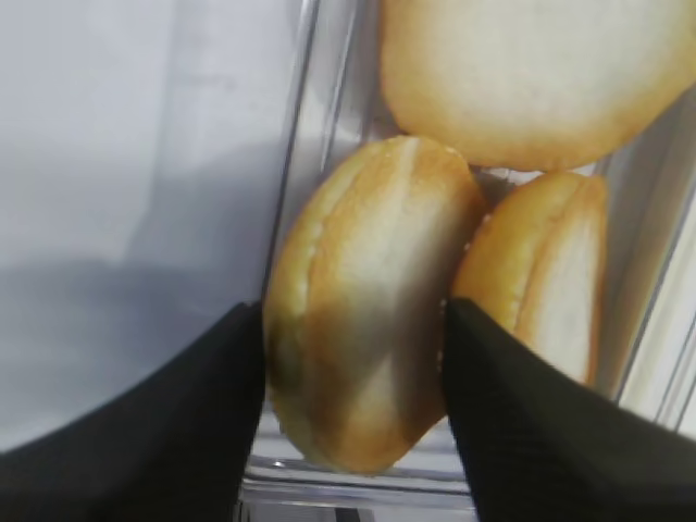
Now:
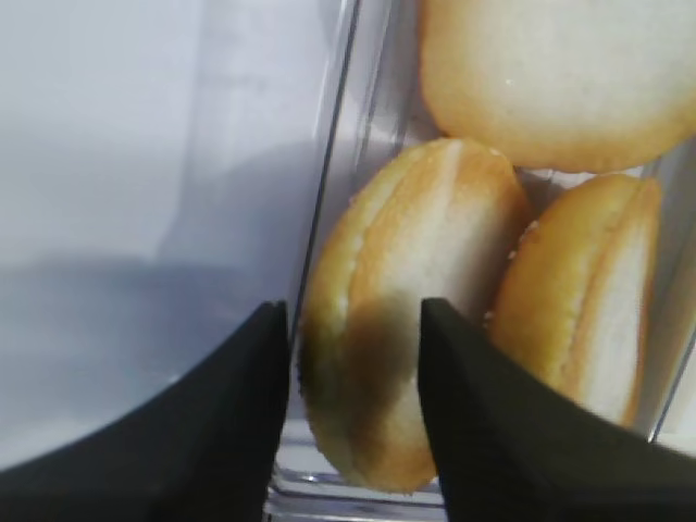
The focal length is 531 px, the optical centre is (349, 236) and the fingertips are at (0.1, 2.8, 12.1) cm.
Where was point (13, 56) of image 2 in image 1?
out of view
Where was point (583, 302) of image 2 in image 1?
[526, 286]
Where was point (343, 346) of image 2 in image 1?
[303, 327]
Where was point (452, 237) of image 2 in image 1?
[410, 229]
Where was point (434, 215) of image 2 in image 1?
[391, 207]
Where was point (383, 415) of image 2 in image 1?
[344, 397]
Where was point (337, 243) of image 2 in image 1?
[298, 231]
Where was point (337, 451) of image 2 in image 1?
[299, 433]
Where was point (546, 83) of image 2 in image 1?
[498, 86]
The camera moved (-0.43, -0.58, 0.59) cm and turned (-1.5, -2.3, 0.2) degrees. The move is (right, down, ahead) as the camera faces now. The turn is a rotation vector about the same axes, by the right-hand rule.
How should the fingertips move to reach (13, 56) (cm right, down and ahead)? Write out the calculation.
In image 1: out of view, so can't triangulate
Estimated depth ≈ 15.1 cm
Right of the camera ≈ -9.4 cm
Down from the camera ≈ -5.1 cm
From the fingertips = (right, down, depth) − fingertips = (-9.4, -5.1, 15.1) − (0.1, 2.8, 12.1) = (-9.5, -7.9, 3.0) cm
If I closed now, would that point be between the fingertips? no
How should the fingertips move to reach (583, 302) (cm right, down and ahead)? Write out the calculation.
In image 1: (526, 286)
Lens distortion: small
With the camera's turn undone = (526, 286) rotated by (1.5, 2.3, -0.2) degrees = (550, 272)
Disparity in x = 550 − 583 = -33 px
Pixels from centre = 550 − 349 = 201 px
Depth = (focal length × move right − pixels from centre × move ahead) ÷ disparity = (531 × (-0.43) − 201 × 0.59) ÷ (-33) = (-228.33 − 118.59) ÷ (-33) = -346.92 ÷ (-33) = 10.5 cm
Right of the camera = (x − centre x) × depth ÷ focal length = (583 − 349) × 10.5 ÷ 531 = 4.6 cm
Down from the camera = (y − centre y) × depth ÷ focal length = (302 − 236) × 10.5 ÷ 531 = 1.3 cm
From the fingertips = (right, down, depth) − fingertips = (4.6, 1.3, 10.5) − (0.1, 2.8, 12.1) = (4.5, -1.5, -1.6) cm
If I closed now, would that point be between the fingertips? no
